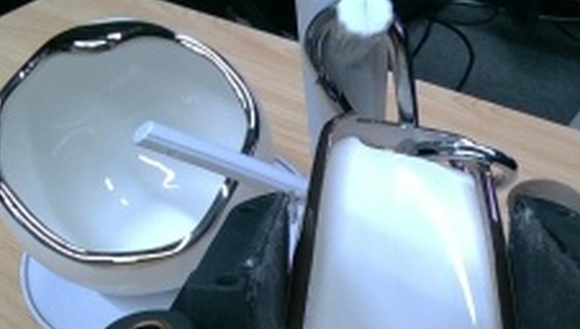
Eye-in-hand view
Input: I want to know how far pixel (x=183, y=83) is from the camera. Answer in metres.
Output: It's roughly 0.303 m from the lens.
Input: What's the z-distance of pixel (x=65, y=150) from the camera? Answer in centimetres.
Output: Around 30.9 cm.
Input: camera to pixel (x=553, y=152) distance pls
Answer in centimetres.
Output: Its depth is about 36.6 cm.
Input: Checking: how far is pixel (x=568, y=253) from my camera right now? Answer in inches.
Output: Roughly 3.0 in.
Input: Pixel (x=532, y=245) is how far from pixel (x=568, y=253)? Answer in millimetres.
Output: It comes to 12 mm.
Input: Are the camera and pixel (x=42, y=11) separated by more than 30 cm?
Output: Yes.
